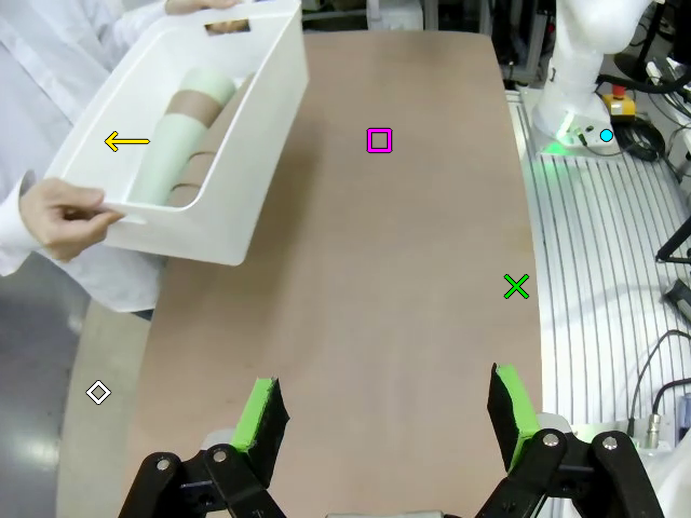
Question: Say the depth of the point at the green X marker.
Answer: About 53.9 cm

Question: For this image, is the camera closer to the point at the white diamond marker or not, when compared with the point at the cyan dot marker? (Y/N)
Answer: N

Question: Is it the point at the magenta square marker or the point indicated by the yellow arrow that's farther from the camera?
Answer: The point at the magenta square marker

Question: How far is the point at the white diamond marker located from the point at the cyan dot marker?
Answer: About 214.4 cm

